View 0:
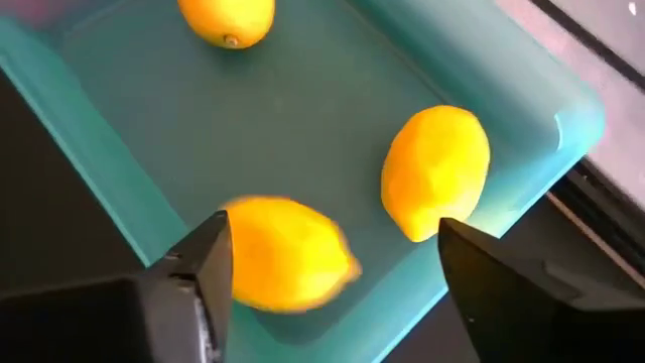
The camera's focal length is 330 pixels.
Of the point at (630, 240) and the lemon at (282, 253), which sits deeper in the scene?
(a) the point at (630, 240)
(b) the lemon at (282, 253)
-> a
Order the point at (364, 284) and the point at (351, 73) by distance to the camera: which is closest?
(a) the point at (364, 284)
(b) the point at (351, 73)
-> a
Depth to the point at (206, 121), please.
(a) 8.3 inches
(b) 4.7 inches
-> a
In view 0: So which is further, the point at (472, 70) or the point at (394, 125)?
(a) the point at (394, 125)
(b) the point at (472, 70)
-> a
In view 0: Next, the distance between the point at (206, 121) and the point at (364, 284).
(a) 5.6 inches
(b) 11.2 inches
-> a
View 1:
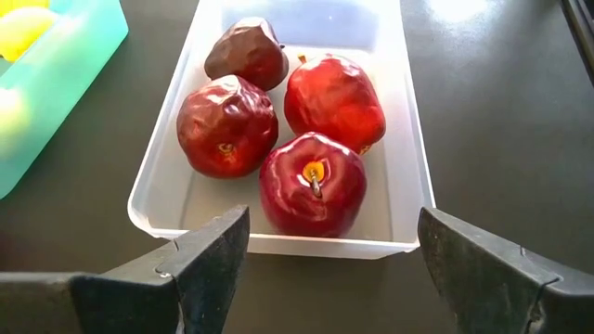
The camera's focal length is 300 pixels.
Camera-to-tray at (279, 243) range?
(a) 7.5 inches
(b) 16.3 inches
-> a
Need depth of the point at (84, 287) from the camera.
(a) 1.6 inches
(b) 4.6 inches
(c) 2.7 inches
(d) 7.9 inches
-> a
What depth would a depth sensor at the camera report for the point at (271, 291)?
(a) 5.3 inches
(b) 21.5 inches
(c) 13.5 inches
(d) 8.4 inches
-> d
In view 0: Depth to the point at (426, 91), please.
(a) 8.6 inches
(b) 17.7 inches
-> a
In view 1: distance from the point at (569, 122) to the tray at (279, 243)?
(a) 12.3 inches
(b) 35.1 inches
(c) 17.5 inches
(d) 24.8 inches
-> a
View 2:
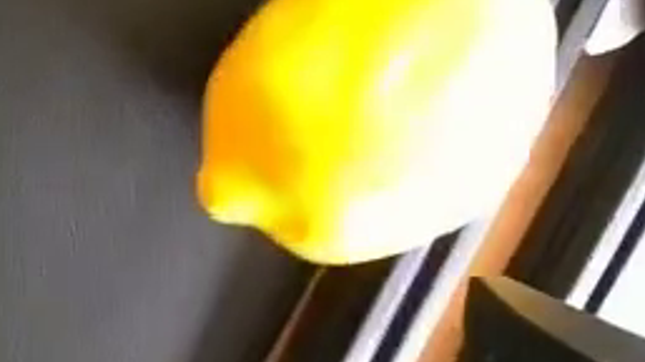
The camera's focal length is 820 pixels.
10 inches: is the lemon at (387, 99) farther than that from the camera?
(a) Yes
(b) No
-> b
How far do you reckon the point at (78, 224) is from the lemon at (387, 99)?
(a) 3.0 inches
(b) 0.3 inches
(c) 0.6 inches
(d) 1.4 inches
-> a
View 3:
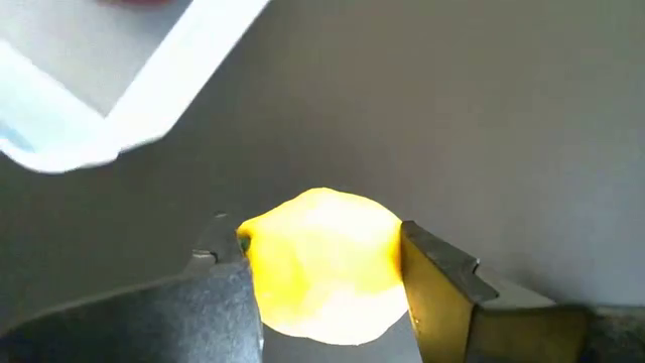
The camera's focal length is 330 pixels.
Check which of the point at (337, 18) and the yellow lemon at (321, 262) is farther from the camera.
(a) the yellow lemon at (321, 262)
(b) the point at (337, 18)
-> b
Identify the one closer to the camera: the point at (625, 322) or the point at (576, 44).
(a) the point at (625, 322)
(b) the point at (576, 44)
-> a
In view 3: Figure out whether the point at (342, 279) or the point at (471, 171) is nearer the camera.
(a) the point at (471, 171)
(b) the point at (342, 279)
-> b
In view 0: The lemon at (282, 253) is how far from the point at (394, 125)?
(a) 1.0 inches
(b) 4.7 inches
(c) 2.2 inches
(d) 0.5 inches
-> b
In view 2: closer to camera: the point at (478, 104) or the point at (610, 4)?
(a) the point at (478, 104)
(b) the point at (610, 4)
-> a
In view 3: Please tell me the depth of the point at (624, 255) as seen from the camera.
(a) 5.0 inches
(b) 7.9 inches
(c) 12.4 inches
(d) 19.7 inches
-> b
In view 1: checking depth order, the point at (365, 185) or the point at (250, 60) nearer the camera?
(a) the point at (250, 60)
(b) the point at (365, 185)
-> b
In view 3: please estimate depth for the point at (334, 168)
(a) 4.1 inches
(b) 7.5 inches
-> b
